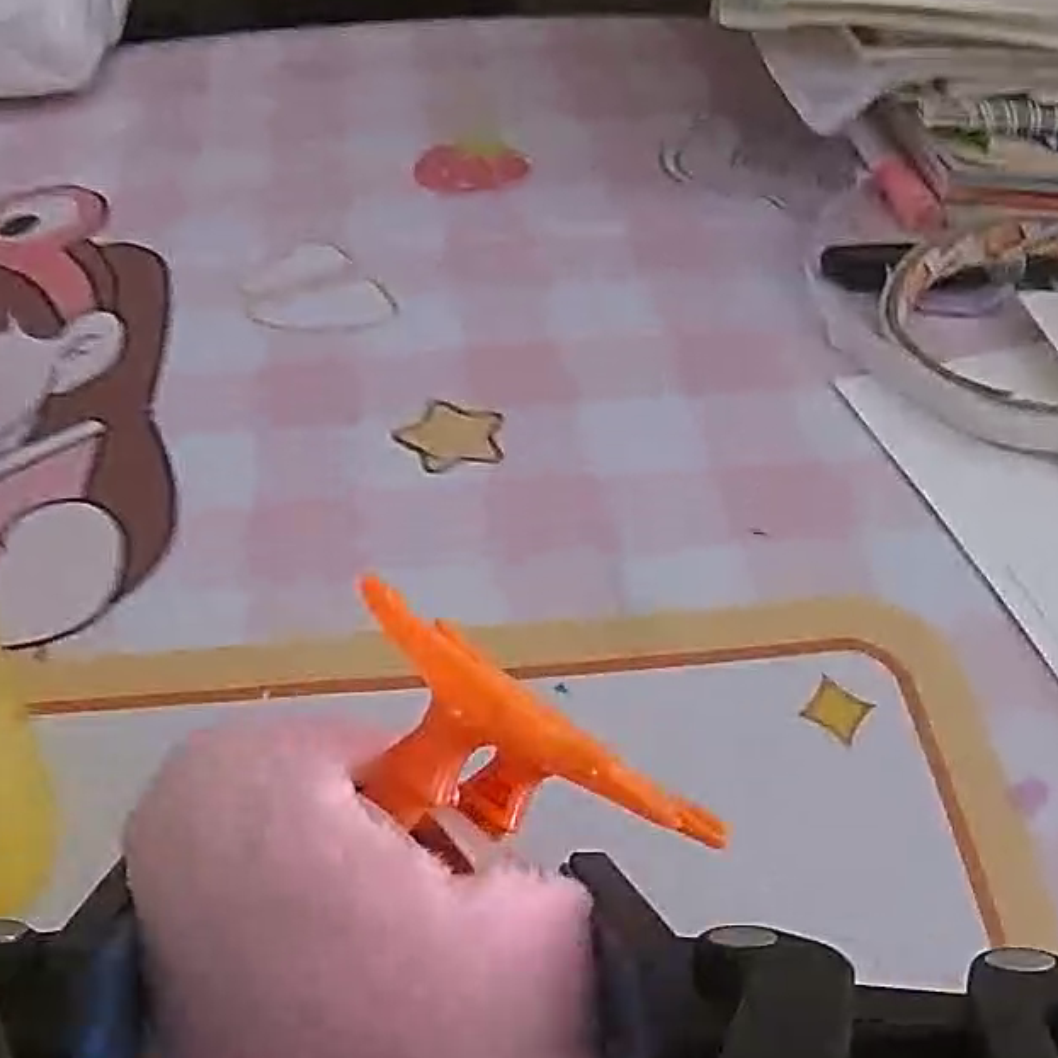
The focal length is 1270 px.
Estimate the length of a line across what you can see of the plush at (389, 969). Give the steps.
True size ≈ 4.0 cm
Opposite edges: (148, 989), (590, 953)
Size in the image = √((590 − 148)² + (989 − 953)²) = 443 px
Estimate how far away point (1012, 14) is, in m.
0.291
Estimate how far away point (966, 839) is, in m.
0.201
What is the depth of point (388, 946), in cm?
10.4
